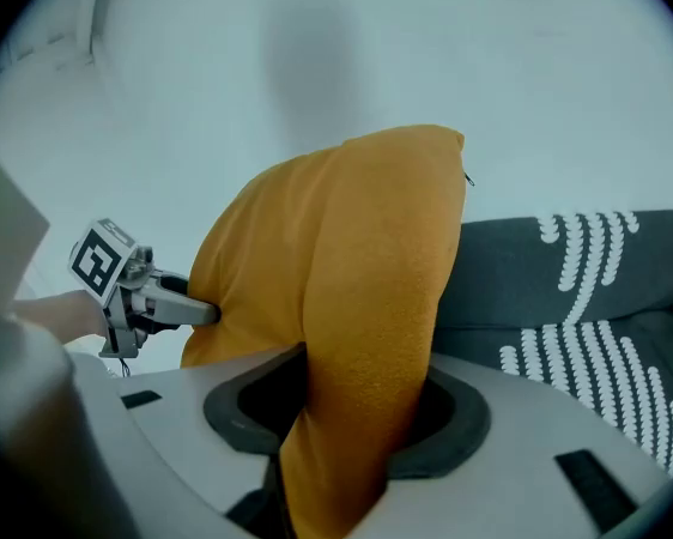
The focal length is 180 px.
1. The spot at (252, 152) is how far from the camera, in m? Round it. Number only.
0.50
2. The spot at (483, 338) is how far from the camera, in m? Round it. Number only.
0.43
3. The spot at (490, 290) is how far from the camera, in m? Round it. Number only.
0.38
